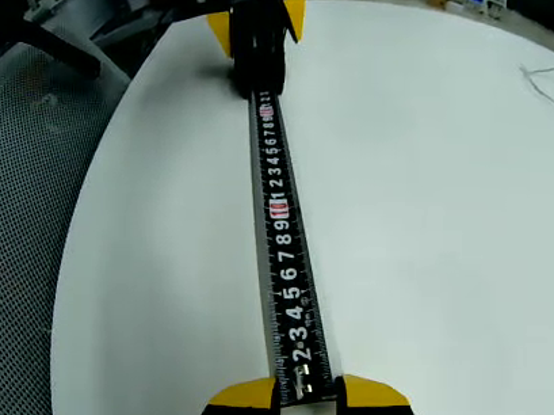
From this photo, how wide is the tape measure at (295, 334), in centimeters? 2.5 cm
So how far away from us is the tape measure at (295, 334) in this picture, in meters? 0.123 m
